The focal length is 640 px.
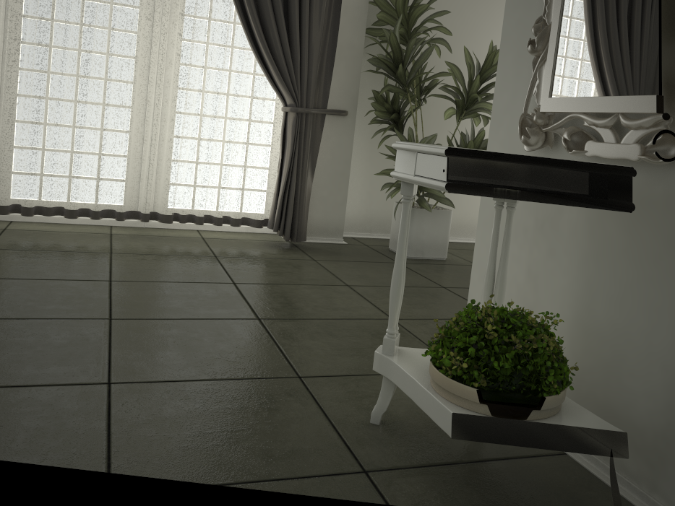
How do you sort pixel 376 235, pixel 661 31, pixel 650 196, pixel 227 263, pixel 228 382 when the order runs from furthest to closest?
pixel 376 235
pixel 227 263
pixel 228 382
pixel 650 196
pixel 661 31

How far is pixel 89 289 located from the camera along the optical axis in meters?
2.88

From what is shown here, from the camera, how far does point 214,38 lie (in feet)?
13.5

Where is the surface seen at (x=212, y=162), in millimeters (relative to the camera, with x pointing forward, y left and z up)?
(4296, 850, 612)

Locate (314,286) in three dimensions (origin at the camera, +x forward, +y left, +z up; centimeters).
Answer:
(337, 12, -17)

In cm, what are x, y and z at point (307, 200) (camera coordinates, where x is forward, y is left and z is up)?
(441, 21, 37)

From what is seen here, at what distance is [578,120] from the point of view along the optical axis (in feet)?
5.96

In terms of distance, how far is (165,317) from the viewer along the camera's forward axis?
2.60 meters

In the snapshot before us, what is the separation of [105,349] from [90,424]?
539mm

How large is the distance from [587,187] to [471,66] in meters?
3.21

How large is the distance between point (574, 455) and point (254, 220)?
9.78ft

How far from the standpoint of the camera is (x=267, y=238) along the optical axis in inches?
181

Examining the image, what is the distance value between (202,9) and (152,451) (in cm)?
324

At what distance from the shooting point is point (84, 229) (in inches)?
166

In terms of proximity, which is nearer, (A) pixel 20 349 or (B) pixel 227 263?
(A) pixel 20 349

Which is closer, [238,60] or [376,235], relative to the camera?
[238,60]

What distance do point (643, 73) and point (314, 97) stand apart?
114 inches

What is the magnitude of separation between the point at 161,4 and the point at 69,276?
6.33ft

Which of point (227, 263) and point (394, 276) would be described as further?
point (227, 263)

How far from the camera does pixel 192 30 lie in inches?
157

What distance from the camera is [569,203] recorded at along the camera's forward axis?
1540 mm

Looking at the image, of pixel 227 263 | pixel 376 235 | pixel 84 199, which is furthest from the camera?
pixel 376 235

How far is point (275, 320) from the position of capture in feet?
8.92
